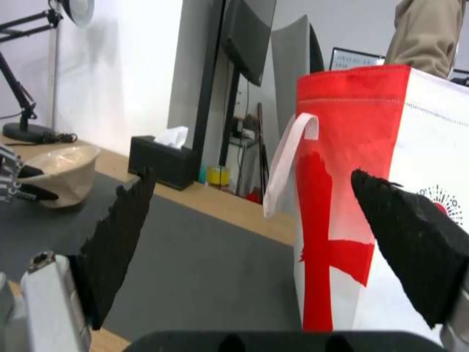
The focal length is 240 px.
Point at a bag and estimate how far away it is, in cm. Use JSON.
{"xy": [393, 122], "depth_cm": 23.3}
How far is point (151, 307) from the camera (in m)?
0.36
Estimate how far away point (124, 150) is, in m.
1.04
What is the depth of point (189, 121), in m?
1.16
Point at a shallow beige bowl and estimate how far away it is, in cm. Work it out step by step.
Location: (64, 181)
Endpoints: (57, 150), (66, 206)
Apparent size = √((66 - 57)² + (206 - 150)²) = 57 px
True size ≈ 12.6 cm
Depth = focal length · true size / apparent size = 240 · 12.6 / 57 = 53.1 cm
